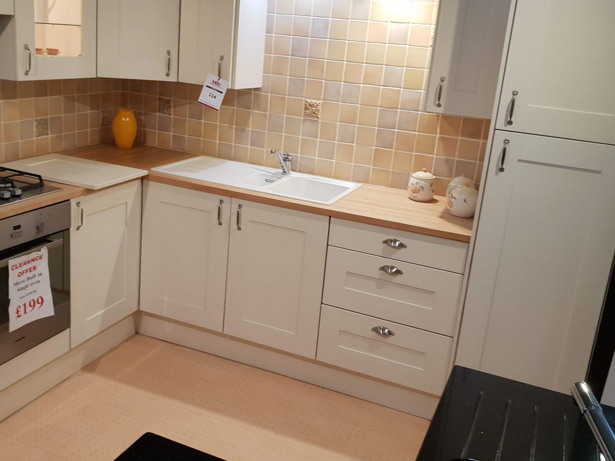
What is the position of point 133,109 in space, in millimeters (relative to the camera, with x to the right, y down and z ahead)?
(-1011, -700, 3600)

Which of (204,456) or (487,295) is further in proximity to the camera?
(487,295)

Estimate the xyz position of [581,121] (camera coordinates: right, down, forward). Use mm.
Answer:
(981, -389, 2262)

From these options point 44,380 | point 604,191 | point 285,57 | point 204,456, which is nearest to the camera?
point 204,456

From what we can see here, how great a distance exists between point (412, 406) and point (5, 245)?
73.0 inches

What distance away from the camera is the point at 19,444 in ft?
7.85

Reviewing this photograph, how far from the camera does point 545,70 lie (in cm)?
227

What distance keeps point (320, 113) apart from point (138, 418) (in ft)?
5.59

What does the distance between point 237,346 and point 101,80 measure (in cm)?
165

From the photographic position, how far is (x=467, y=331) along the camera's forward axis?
2599mm

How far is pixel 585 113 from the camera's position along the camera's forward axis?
2.25 meters

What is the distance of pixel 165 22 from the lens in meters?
3.03

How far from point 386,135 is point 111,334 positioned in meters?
1.70

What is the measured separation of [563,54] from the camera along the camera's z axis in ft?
7.33

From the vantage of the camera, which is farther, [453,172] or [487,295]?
[453,172]

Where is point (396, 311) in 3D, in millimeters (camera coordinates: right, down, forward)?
(386, 354, 2740)

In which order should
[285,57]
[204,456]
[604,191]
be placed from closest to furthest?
[204,456], [604,191], [285,57]

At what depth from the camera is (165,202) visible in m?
3.03

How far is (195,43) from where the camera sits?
306 centimetres

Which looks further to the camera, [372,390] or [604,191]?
[372,390]

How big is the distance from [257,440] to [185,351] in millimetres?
800

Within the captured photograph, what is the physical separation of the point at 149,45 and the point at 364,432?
6.77ft

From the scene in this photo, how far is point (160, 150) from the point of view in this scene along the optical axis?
3514 millimetres
